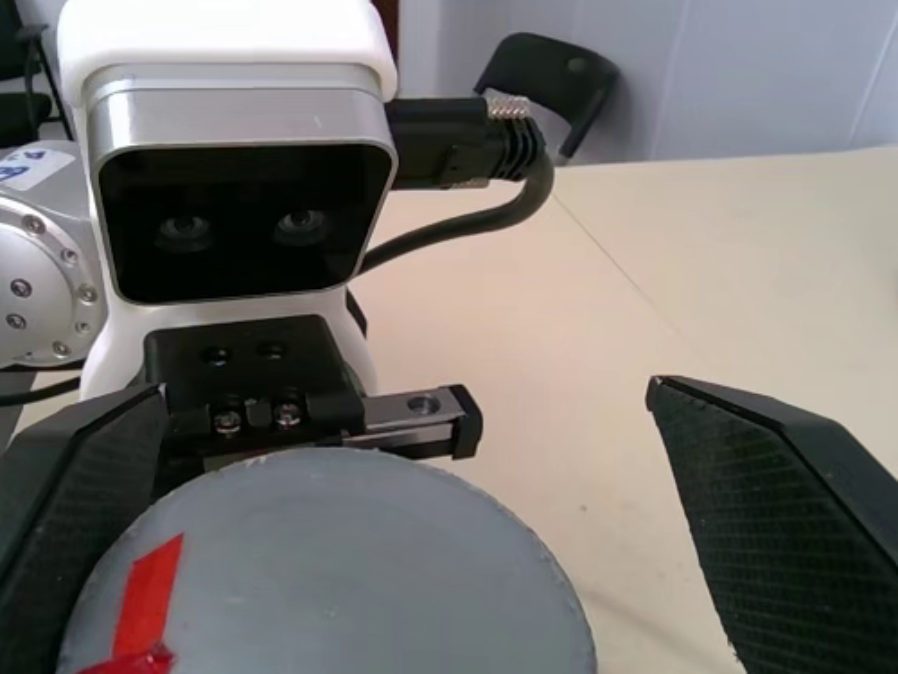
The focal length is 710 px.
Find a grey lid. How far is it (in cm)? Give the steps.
Location: (370, 624)
Edges: (74, 613), (582, 613)
Size in pixels = 582 - 74 = 508 px
True size ≈ 5.0 cm
Depth = focal length × true size / size in pixels = 710 × 5.0 / 508 = 7.0 cm
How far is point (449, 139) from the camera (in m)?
0.129
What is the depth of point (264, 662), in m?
0.063
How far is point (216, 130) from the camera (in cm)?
9.3
